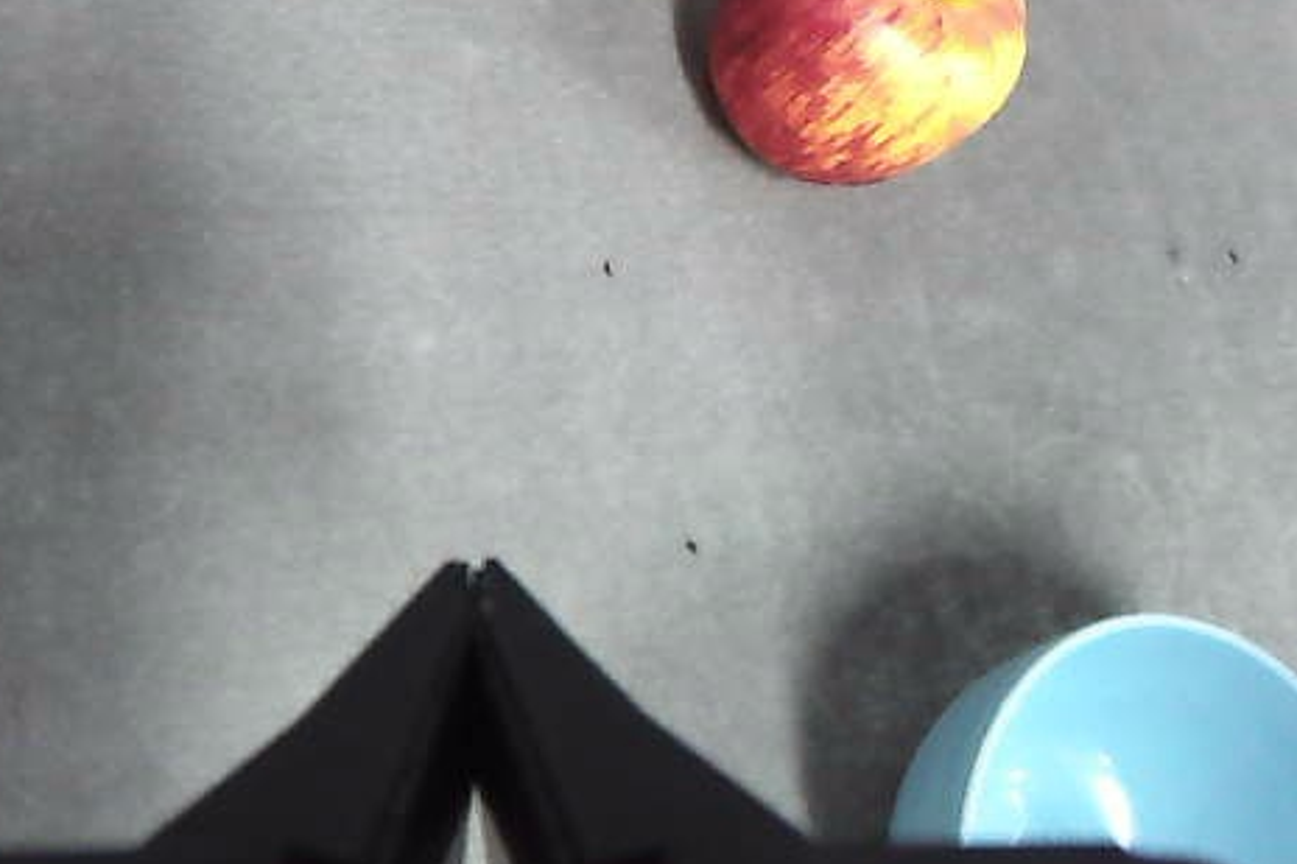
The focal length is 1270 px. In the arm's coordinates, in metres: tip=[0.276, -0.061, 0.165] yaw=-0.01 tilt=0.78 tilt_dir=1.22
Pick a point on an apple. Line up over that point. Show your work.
Apple: at (870, 18)
Where the gripper would land: (246, 749)
Error right in the image ~ 0.124 m
Error up in the image ~ 0.157 m
Image right, in the arm's axes = (cos(yaw), sin(yaw)) = (cos(-0.01), sin(-0.01)) = (1.000, -0.010)
Image up, in the arm's axes = (-sin(yaw), cos(yaw)) = (0.010, 1.000)
Move = error right * image right + error up * image up = 0.124 * (1.000, -0.010) + 0.157 * (0.010, 1.000) = (0.126, 0.156) m
Target = tip + move = (0.276, -0.061) + (0.126, 0.156) = (0.402, 0.095) m
Distance to move = sqrt(0.126**2 + 0.156**2) = 0.201 m
Already lined up (within 0.02 m)? 0.201 >= 0.02, so no
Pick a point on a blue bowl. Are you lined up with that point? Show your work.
Blue bowl: at (1139, 764)
Where the gripper would land: (246, 749)
Error right in the image ~ 0.220 m
Error up in the image ~ -0.003 m
Image right, in the arm's axes = (cos(yaw), sin(yaw)) = (cos(-0.01), sin(-0.01)) = (1.000, -0.010)
Image up, in the arm's axes = (-sin(yaw), cos(yaw)) = (0.010, 1.000)
Move = error right * image right + error up * image up = 0.220 * (1.000, -0.010) + (-0.003) * (0.010, 1.000) = (0.220, -0.005) m
Target = tip + move = (0.276, -0.061) + (0.220, -0.005) = (0.496, -0.066) m
Distance to move = sqrt(0.220**2 + (-0.005)**2) = 0.220 m
Lined up (within 0.02 m)? 0.220 >= 0.02, so no
